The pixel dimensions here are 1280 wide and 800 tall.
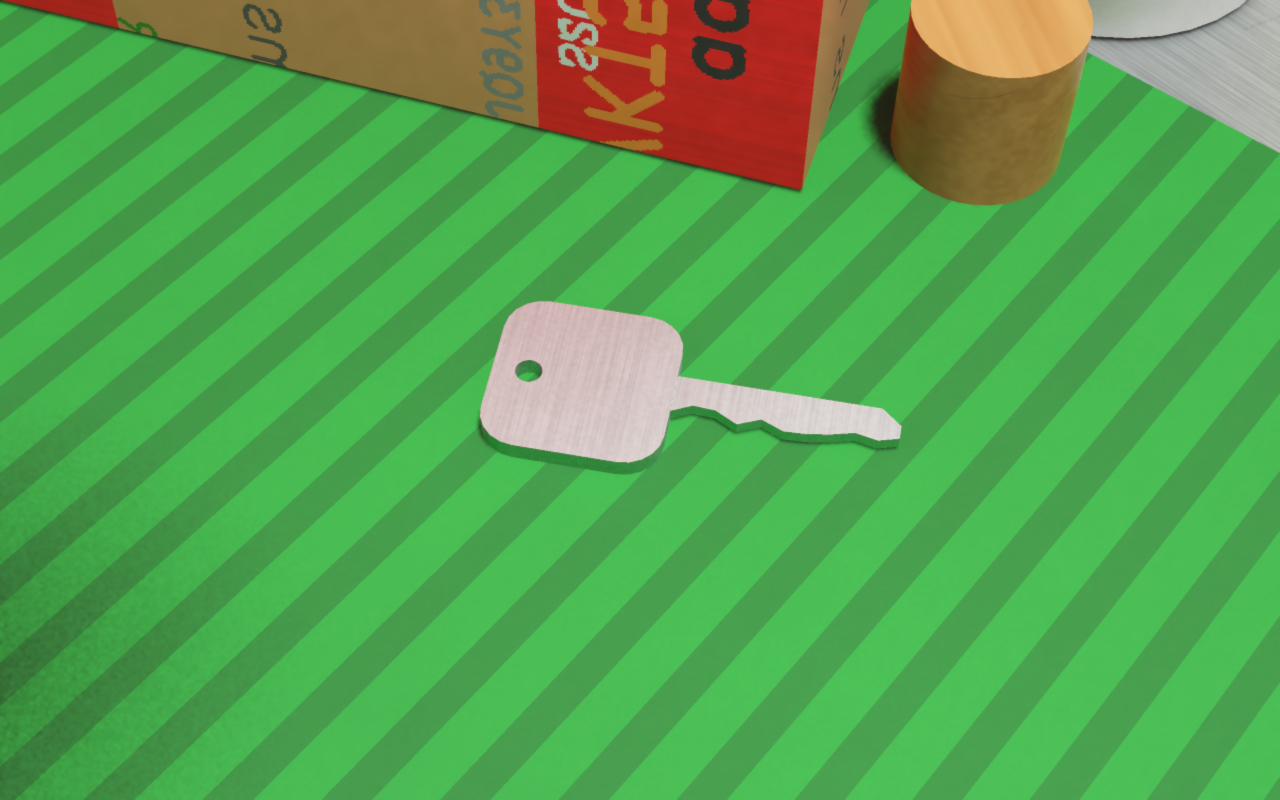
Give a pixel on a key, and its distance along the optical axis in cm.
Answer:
[632,394], 30.6 cm

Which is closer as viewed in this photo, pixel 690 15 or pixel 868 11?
pixel 690 15

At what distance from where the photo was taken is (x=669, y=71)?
32.2cm

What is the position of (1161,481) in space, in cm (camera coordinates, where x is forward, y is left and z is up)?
(30.2, -7.4, -1.2)

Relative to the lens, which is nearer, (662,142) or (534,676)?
(534,676)

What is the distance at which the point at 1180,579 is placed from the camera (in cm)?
29.2

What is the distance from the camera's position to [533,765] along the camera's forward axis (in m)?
0.27

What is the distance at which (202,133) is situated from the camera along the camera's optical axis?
34.0 centimetres

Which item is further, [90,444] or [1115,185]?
[1115,185]

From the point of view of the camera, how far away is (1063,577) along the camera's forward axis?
29.2 cm

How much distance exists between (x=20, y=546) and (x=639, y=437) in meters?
0.09

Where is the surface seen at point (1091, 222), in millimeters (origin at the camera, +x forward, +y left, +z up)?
(331, -70, 28)

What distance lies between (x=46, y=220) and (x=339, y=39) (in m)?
0.05

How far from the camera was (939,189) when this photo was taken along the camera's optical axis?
333 millimetres

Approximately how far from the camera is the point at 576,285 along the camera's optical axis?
0.32 m

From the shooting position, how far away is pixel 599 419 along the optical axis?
0.995ft

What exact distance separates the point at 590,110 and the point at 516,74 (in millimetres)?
13
